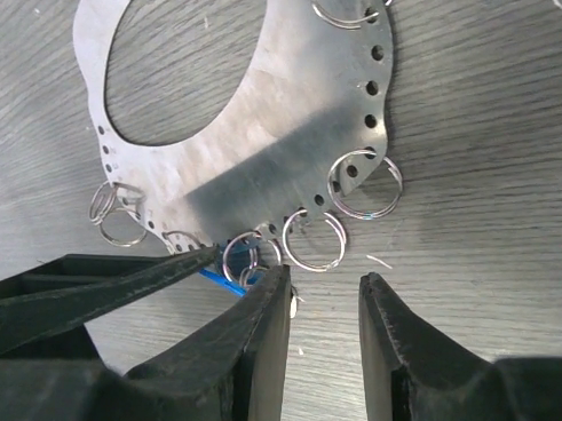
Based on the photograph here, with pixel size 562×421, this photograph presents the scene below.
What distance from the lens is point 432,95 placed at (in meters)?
0.128

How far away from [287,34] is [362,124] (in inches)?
1.35

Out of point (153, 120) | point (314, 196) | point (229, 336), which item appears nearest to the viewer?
point (229, 336)

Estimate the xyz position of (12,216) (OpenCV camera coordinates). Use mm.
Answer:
(-187, 5, 367)

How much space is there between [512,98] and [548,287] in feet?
0.179

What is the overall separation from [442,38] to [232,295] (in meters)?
0.157

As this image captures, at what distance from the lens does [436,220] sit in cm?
14.5

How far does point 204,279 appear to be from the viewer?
24.6 centimetres

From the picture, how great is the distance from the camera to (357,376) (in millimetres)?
205

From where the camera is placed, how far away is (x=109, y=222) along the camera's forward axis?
0.915ft

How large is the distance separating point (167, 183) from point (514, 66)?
15.6cm

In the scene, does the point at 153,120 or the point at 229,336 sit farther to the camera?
the point at 153,120

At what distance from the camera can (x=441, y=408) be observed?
4.3 centimetres

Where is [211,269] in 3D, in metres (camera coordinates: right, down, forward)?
(-0.030, 0.026, 0.224)

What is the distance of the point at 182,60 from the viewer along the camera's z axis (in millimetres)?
183

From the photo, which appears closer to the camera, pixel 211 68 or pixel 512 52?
pixel 512 52

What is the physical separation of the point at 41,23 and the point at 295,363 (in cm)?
18.8

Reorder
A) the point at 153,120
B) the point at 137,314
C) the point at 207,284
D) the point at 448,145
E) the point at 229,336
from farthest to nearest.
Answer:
the point at 137,314, the point at 207,284, the point at 153,120, the point at 448,145, the point at 229,336

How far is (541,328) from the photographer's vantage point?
5.44 inches

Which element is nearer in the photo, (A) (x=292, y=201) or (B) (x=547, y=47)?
(B) (x=547, y=47)

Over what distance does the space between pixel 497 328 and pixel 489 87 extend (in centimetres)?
7.6

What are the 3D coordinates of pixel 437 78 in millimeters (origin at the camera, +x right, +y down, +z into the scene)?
(41, -34, 125)

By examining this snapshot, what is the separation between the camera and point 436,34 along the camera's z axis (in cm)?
12.0
